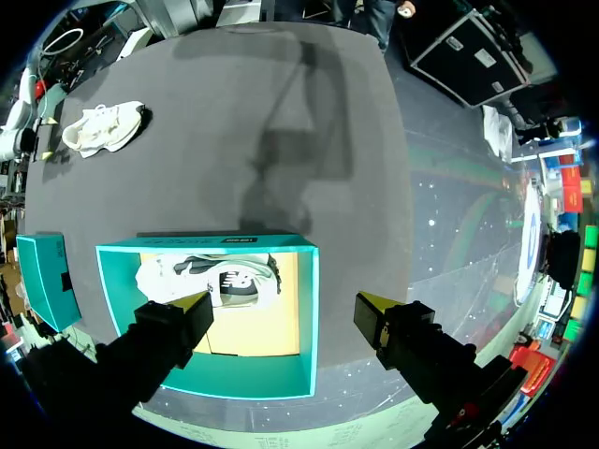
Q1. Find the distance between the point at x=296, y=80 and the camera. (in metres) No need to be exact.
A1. Around 0.37 metres.

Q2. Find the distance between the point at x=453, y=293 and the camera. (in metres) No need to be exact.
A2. Around 1.34 metres.

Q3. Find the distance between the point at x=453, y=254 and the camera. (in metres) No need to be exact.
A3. Around 1.31 metres.

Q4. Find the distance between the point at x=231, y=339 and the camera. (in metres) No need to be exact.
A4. Around 0.37 metres.

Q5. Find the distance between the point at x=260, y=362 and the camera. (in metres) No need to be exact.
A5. Around 0.36 metres.

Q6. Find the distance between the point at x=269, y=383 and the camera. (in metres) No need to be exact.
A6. Around 0.30 metres.

